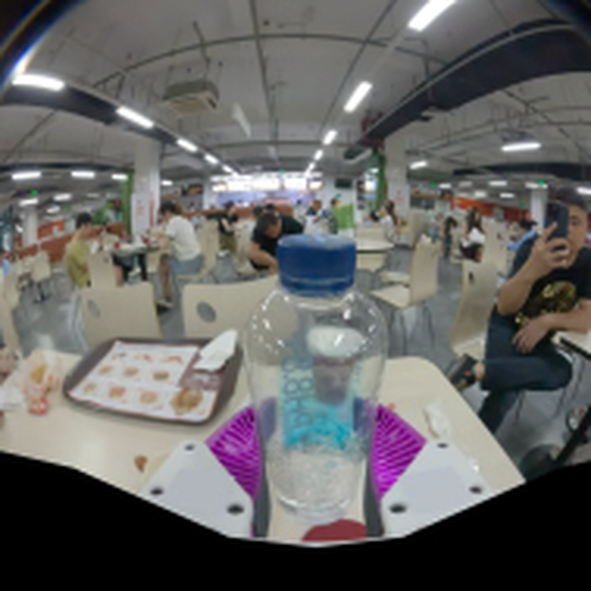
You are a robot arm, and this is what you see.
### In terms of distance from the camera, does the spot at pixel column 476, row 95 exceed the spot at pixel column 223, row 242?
no

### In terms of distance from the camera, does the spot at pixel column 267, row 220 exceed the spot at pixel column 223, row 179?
no

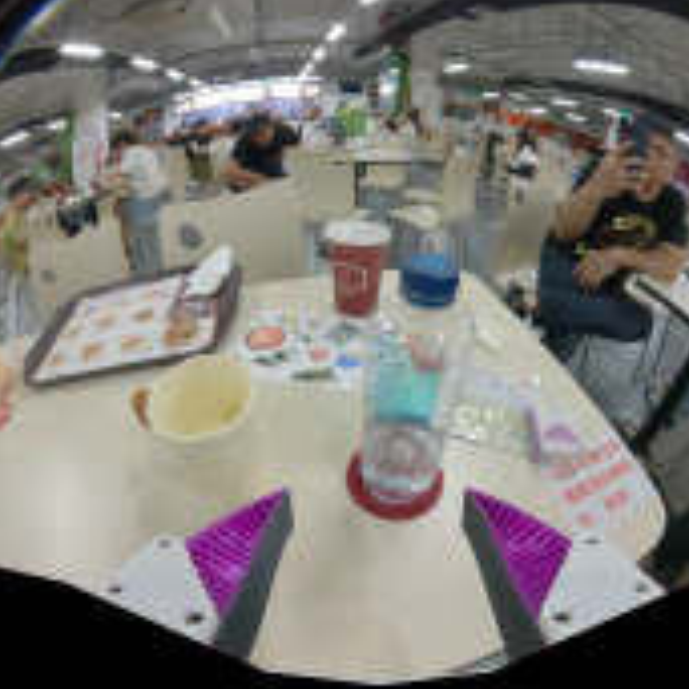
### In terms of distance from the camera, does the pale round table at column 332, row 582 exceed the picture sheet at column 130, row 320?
no

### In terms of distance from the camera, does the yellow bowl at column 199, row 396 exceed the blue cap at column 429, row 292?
yes

